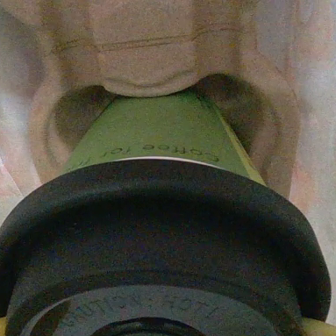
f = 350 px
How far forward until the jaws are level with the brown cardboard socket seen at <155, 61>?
roughly 58 mm
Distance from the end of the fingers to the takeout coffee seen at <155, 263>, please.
roughly 40 mm
